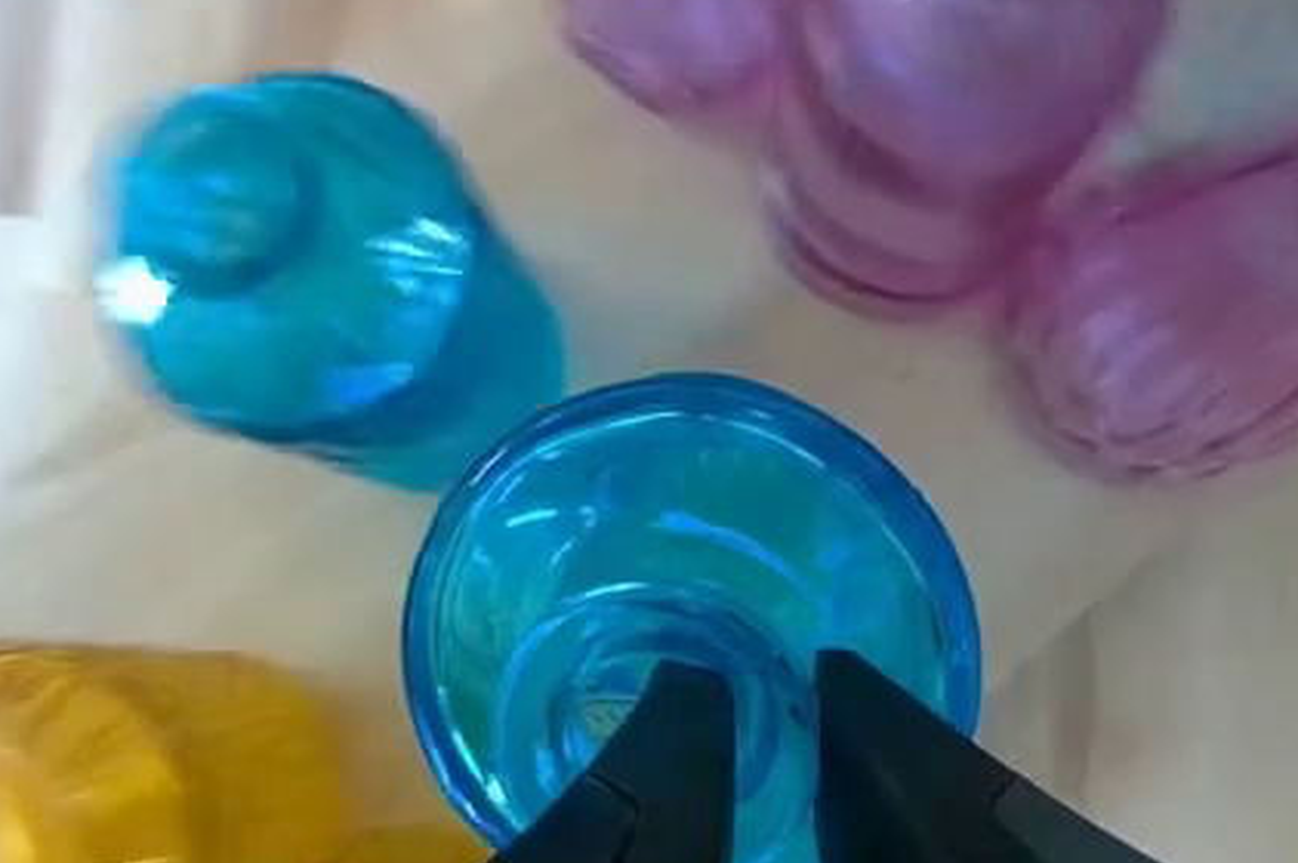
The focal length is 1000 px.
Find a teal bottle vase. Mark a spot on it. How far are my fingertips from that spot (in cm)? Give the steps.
Where the fingertips would meet: pixel (783, 697), depth ≈ 11.0 cm
Teal bottle vase: pixel (306, 257), depth ≈ 15.1 cm
Ahead = object depth - fingertip depth = 15.1 - 11.0 = 4.1 cm
Right of the fingertips ≈ -6.8 cm
Down from the fingertips ≈ -5.9 cm
Distance = √(ahead² + right² + down²) = √(4.1² + (-6.8)² + (-5.9)²) = 9.9 cm
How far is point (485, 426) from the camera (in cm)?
20.7
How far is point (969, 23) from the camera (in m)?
0.142
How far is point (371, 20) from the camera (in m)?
0.300
